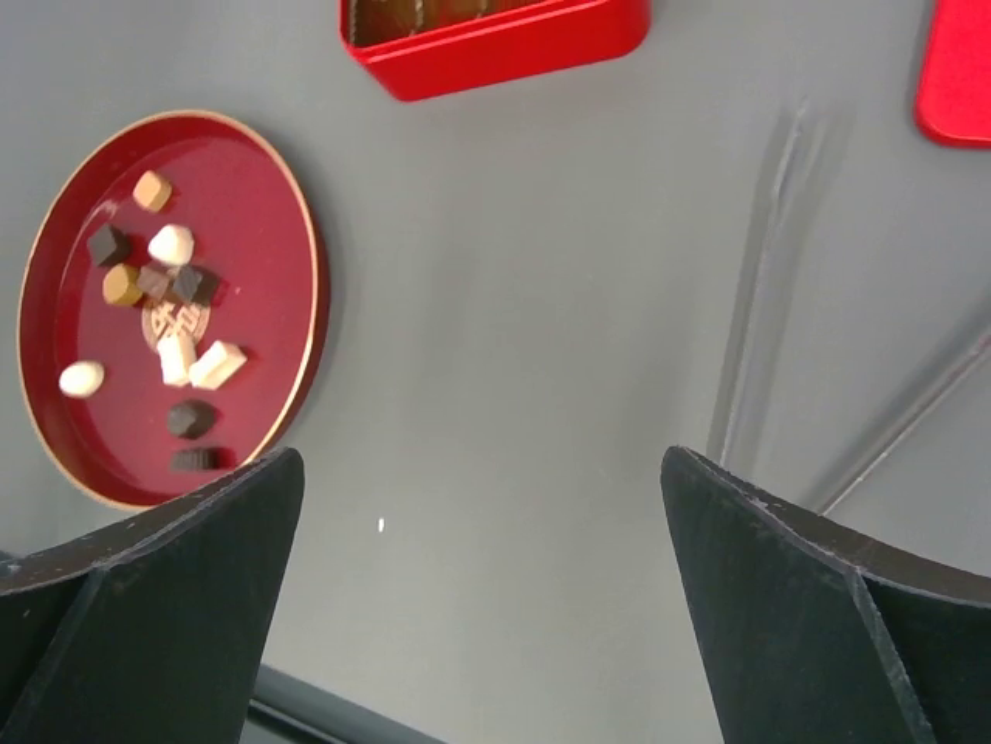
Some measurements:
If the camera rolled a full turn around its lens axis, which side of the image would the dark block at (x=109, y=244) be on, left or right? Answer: left
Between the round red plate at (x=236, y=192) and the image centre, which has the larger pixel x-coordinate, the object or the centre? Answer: the centre
